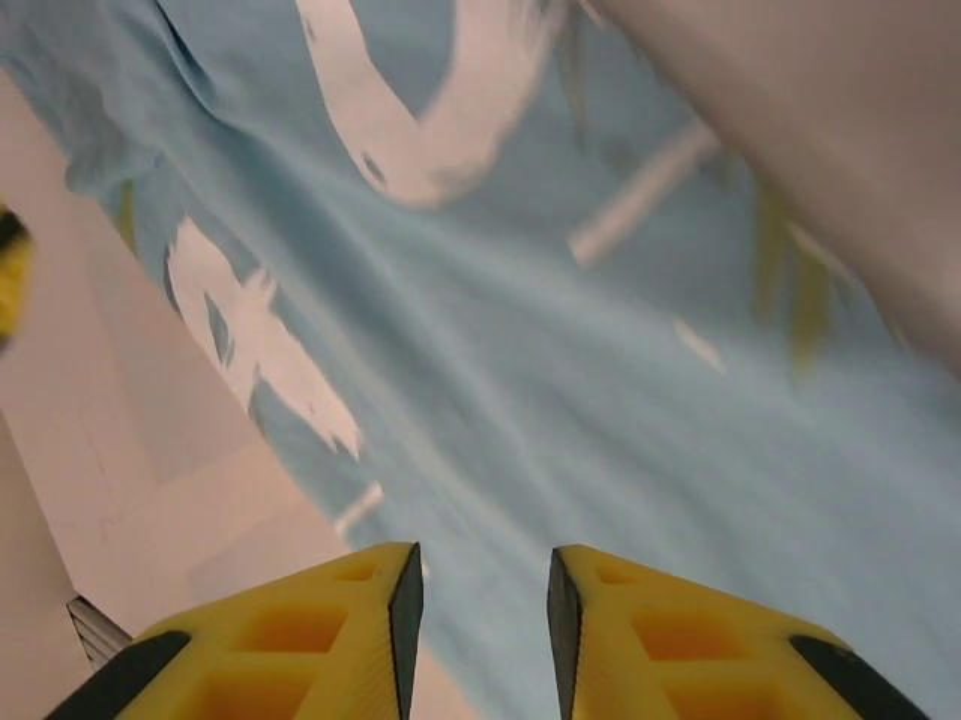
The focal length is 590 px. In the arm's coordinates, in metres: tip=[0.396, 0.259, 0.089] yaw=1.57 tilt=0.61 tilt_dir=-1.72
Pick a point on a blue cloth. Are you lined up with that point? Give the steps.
Blue cloth: at (512, 401)
Where the gripper would land if lowered vertically: (648, 408)
Gap right in the image ~ -0.041 m
Gap up in the image ~ -0.010 m
Image right, in the arm's axes = (cos(yaw), sin(yaw)) = (cos(1.57), sin(1.57)) = (0.001, 1.000)
Image up, in the arm's axes = (-sin(yaw), cos(yaw)) = (-1.000, 0.001)
Move = gap right * image right + gap up * image up = -0.041 * (0.001, 1.000) + (-0.010) * (-1.000, 0.001) = (0.010, -0.041) m
New position = tip + move = (0.396, 0.259) + (0.010, -0.041) = (0.406, 0.218) m
Length of the move = sqrt(0.010**2 + (-0.041)**2) = 0.042 m
Lined up (within 0.02 m)? 0.042 >= 0.02, so no
